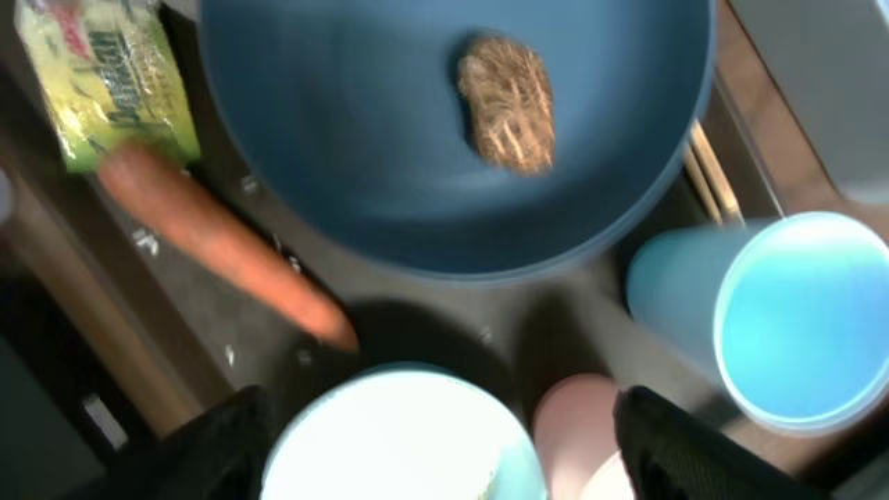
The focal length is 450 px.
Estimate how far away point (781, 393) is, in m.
0.18
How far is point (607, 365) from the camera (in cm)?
24.1
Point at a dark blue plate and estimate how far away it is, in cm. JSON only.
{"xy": [331, 70], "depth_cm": 21.1}
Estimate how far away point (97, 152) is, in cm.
20.0
